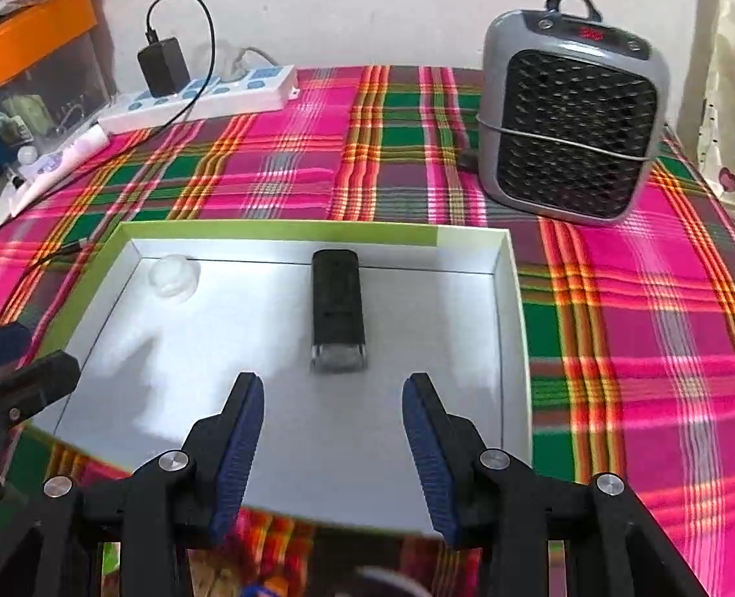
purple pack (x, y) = not in the image
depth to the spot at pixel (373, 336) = 203 millimeters
